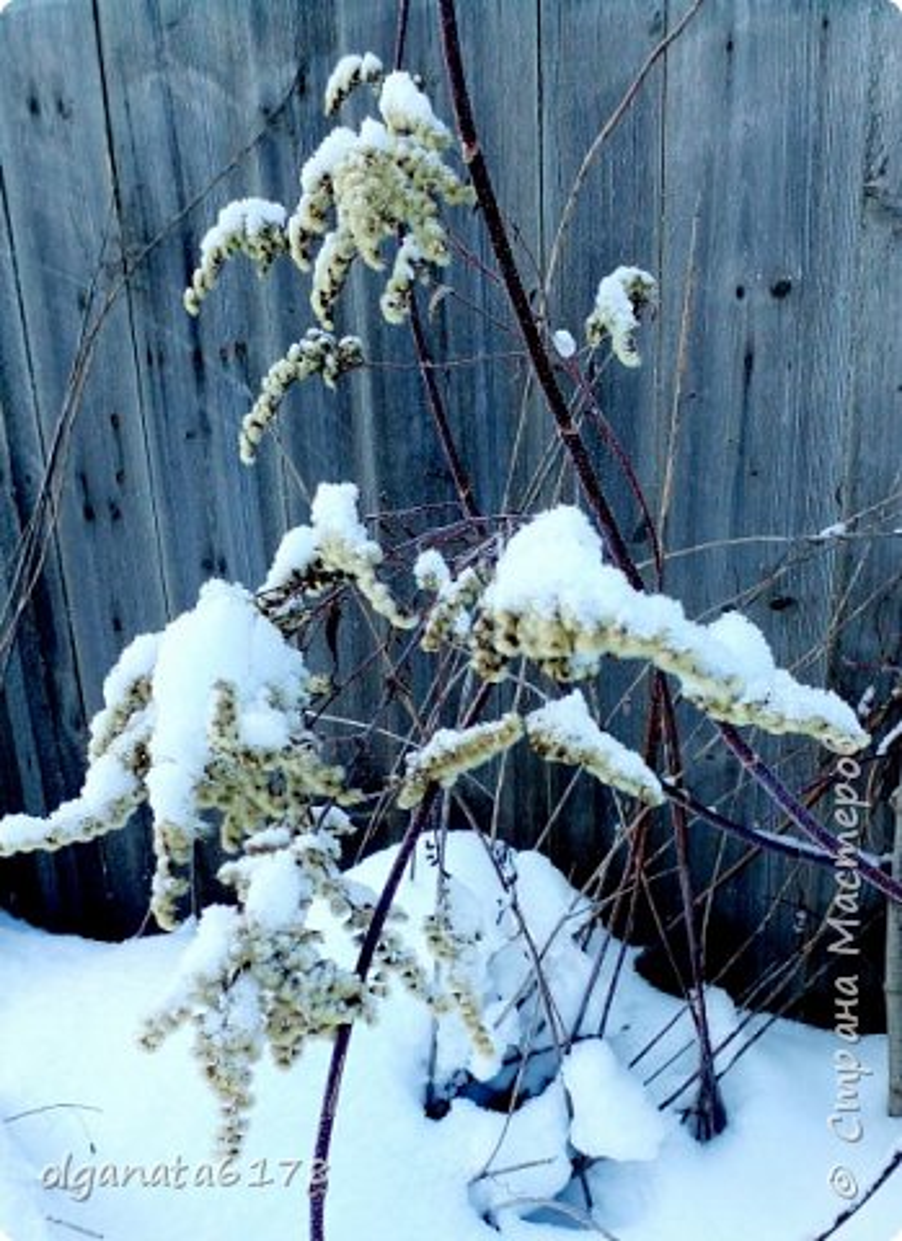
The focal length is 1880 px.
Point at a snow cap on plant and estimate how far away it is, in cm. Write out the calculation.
Pixel: (637, 624)
Edges: (497, 577), (864, 732)
Size in the image = sqrt((864 - 497)**2 + (732 - 577)**2) = 398 px
Physical size ~ 16.0 cm
Depth = focal length * physical size / size in the image = 1880 * 16.0 / 398 = 75.6 cm
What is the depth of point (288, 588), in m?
0.97
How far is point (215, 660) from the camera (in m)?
0.86
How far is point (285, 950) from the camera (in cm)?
84.8
